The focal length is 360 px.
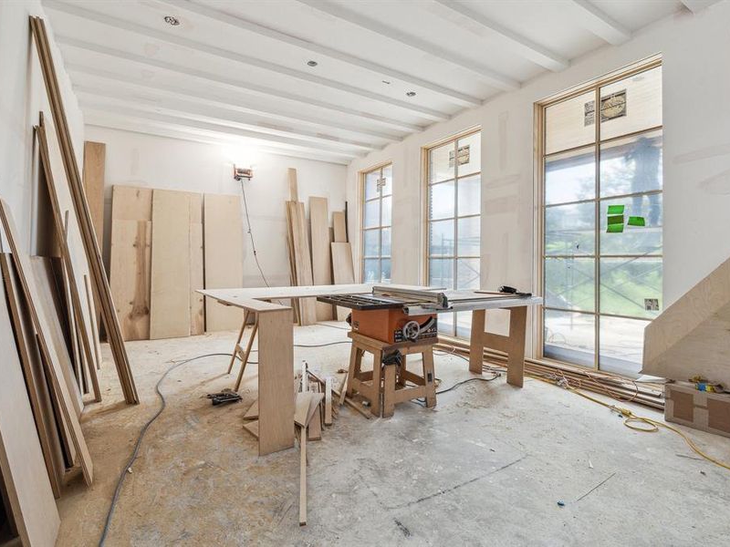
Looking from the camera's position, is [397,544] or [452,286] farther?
[452,286]

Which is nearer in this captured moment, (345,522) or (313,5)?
(345,522)

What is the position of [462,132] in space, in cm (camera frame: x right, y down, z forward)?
(124, -180, 457)

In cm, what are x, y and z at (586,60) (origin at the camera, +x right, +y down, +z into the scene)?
(201, -194, 327)

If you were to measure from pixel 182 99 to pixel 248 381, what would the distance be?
3.30m

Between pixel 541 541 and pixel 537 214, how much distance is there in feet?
10.1

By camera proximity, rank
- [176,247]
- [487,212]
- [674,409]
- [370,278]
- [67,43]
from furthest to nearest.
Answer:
[370,278] → [176,247] → [487,212] → [67,43] → [674,409]

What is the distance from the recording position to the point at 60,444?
5.64 ft

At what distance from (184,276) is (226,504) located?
160 inches

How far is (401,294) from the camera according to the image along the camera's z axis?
9.10ft

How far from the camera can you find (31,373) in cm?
152

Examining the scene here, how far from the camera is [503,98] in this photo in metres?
3.98

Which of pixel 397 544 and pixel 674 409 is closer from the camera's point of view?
pixel 397 544

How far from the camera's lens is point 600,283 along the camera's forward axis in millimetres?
3271

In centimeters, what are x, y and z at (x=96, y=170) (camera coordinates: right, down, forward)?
(-358, -138, 472)

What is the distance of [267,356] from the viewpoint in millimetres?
1946

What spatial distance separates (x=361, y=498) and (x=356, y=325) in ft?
4.32

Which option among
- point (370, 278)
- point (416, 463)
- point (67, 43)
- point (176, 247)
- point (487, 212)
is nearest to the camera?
point (416, 463)

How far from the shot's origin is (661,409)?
8.55 ft

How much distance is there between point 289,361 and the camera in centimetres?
203

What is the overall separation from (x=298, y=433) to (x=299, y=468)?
0.35m

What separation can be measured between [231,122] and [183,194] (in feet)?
4.32

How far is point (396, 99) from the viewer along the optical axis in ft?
13.8
